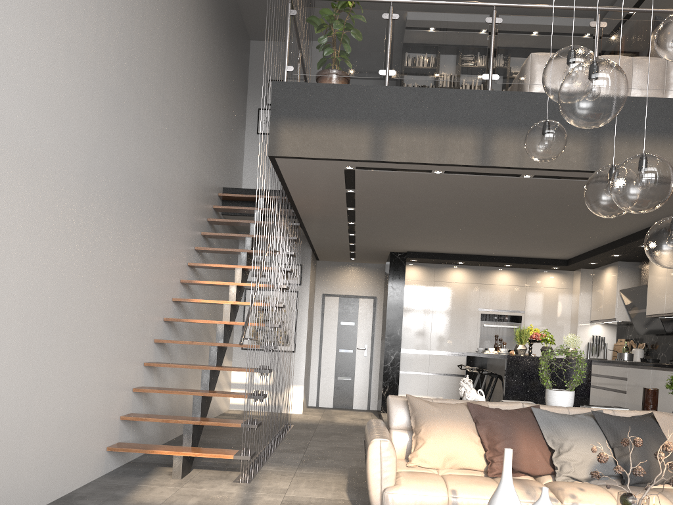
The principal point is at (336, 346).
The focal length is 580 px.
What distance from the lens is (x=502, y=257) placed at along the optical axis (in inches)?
347

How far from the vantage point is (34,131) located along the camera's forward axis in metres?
3.41

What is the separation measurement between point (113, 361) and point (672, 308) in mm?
6013

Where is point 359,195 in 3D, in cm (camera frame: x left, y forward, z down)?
(-22, 571, -149)

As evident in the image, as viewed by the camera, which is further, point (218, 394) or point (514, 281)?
point (514, 281)

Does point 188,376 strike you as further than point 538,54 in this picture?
Yes

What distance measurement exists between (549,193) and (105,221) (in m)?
3.84

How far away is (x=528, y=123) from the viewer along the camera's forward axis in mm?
4557

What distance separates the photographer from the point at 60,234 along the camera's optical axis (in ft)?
12.4

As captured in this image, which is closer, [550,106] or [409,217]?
[550,106]

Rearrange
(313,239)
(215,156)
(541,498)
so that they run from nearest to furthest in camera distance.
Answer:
(541,498), (215,156), (313,239)

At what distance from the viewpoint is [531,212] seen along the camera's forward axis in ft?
19.7

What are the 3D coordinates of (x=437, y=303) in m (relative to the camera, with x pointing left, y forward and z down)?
(-1.63, 9.29, -0.69)

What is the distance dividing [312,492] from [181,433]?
2.78 meters

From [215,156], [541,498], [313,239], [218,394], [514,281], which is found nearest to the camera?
[541,498]

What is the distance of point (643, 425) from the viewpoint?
12.6 feet

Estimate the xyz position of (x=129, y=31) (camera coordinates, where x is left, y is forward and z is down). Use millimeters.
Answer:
(1674, 4660, -2550)

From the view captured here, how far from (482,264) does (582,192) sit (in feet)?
12.7

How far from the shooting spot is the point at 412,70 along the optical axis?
4665mm

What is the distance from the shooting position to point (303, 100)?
462 centimetres

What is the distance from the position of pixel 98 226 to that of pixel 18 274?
1101mm

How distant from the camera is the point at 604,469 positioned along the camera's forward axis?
3707 mm

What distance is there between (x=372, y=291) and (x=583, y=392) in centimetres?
495
